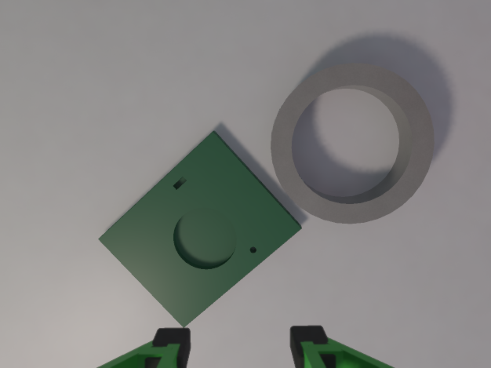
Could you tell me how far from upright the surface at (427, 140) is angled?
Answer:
90 degrees
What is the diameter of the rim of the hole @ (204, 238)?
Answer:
5 cm
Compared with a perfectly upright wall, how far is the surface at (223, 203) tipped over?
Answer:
90 degrees
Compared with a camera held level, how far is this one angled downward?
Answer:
80 degrees
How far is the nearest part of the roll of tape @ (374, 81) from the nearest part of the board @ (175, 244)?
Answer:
1 cm
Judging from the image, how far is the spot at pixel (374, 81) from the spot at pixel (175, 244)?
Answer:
18 cm
